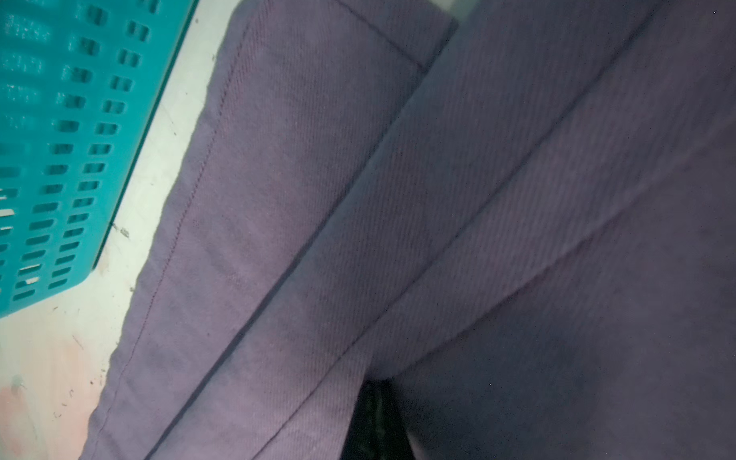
- nearer the camera, the spot at pixel (x=424, y=83) or the spot at pixel (x=69, y=205): The spot at pixel (x=424, y=83)
- camera-to-trousers at pixel (x=459, y=189) distance: 7.9 centimeters
- the spot at pixel (x=582, y=76) camera range: 6.5 centimeters
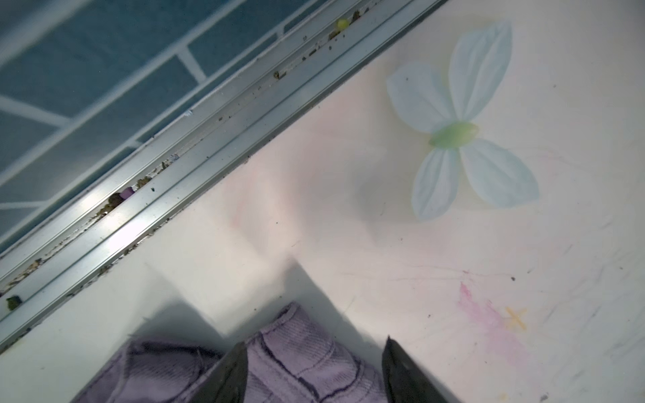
- nearer the camera, the spot at pixel (x=236, y=253) or the metal rail at pixel (x=146, y=195): The spot at pixel (x=236, y=253)
- camera-to-spot at pixel (x=216, y=136) distance: 16.7 centimeters
- the spot at pixel (x=405, y=306) camera range: 14.5 centimeters
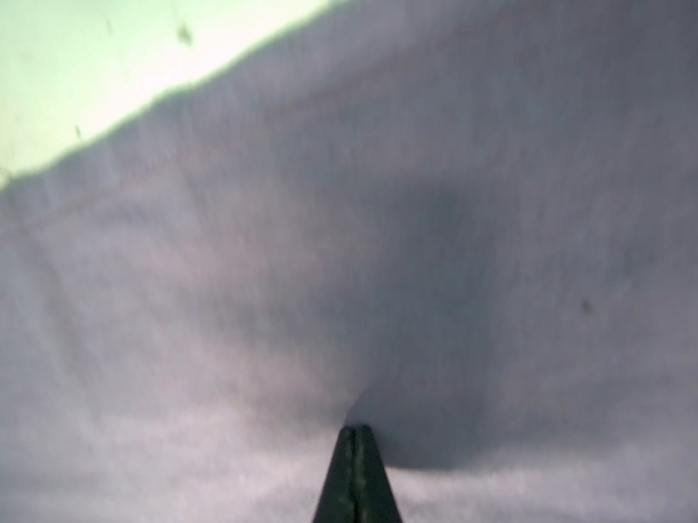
- nearer the camera, the spot at pixel (x=679, y=165) or the spot at pixel (x=163, y=454): The spot at pixel (x=679, y=165)
- camera-to-cloth at pixel (x=244, y=317) distance: 9.5 centimeters
- the spot at pixel (x=468, y=207) camera range: 7.8 centimeters
